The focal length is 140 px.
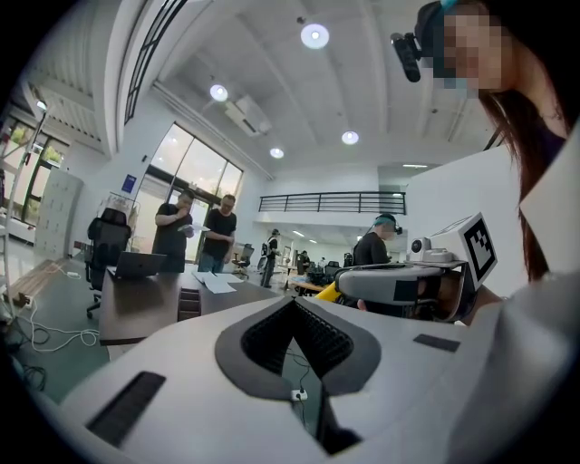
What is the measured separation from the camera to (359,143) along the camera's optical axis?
14.585 ft

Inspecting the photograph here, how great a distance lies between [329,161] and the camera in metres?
5.204

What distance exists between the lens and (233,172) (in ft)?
17.167

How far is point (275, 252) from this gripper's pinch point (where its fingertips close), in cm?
368.2

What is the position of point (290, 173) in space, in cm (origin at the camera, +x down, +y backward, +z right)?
(-261.9, -599.0, -4.4)

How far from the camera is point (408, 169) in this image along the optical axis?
162.37 inches

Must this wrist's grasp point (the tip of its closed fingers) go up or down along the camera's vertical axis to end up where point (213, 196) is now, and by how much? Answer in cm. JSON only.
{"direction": "up", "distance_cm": 130.5}

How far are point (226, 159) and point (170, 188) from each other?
8.157ft

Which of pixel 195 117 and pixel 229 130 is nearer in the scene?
pixel 195 117

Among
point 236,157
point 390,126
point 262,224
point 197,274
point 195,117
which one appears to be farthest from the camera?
point 262,224

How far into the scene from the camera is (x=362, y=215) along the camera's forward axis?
4.165 meters

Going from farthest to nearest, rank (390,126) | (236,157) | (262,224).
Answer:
(262,224) > (236,157) > (390,126)

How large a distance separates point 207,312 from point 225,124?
18.541 ft

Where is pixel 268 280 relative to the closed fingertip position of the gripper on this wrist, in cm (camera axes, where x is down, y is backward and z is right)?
(138.2, -366.3, -66.0)

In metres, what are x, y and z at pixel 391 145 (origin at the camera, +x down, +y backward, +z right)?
(-3.206, -3.965, 3.772)

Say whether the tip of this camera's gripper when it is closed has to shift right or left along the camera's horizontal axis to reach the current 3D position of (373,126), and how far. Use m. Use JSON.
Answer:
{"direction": "right", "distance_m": 2.818}

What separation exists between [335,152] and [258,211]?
4.213 metres

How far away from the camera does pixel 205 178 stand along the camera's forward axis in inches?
164.79

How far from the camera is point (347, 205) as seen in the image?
4.534 metres

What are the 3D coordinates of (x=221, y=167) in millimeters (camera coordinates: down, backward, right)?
(-2471, -4711, -2712)

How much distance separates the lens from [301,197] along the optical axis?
542.6cm

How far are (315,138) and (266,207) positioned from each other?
11.660 feet

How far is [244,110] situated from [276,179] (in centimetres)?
337.2

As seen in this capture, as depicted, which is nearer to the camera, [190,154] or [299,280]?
[299,280]

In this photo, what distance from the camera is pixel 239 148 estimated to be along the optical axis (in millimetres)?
4512

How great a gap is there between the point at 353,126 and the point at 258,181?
4.580m
